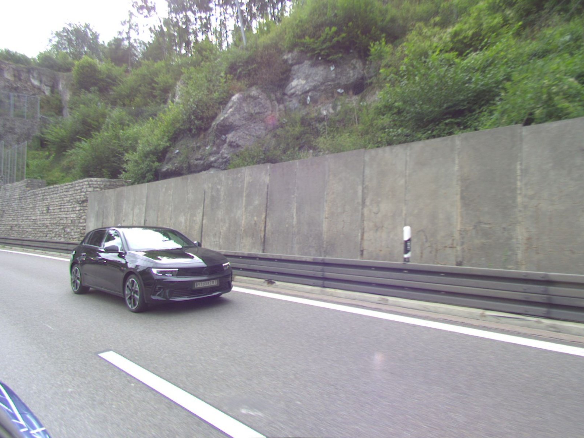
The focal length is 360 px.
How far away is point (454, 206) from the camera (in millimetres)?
6566

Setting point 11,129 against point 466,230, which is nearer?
point 466,230

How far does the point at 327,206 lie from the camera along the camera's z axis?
8.50 m

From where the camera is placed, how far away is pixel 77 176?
33.8 meters

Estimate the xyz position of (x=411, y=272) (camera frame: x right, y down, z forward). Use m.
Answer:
(2.16, 0.94, 6.55)

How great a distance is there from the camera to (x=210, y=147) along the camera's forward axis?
16.5 m

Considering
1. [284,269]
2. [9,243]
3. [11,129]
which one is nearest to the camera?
[284,269]

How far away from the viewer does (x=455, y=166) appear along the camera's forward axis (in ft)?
21.7

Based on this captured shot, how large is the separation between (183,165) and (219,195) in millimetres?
6582

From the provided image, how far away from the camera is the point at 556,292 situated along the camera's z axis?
4974 mm

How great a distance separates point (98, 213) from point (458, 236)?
16.5 meters

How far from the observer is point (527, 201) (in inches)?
228

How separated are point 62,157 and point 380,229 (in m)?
45.0

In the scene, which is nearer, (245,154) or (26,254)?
(245,154)

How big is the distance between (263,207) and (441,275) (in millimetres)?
5216

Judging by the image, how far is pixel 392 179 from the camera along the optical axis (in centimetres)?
747

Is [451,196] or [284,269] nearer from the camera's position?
[451,196]

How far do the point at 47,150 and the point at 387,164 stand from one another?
49.6 m

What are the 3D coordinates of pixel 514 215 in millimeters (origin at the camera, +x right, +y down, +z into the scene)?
(3649, -61, 5929)

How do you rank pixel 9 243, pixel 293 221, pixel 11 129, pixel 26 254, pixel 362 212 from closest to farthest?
pixel 362 212
pixel 293 221
pixel 26 254
pixel 9 243
pixel 11 129

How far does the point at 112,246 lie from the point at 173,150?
931cm

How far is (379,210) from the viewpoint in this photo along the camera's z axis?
7.58 metres

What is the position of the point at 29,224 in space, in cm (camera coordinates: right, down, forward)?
(-1776, 36, 2491)
